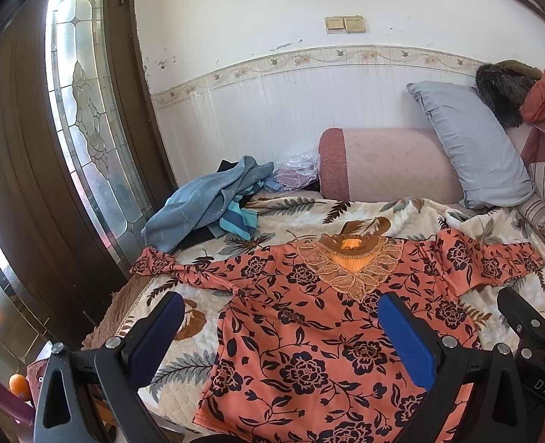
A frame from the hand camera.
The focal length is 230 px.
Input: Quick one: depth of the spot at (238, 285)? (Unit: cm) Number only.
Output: 49.0
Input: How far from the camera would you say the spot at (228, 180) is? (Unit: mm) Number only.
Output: 754
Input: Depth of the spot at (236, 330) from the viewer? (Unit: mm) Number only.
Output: 328
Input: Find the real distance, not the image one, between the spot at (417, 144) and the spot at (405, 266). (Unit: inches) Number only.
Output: 20.4
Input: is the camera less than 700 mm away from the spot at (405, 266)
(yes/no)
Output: Yes.
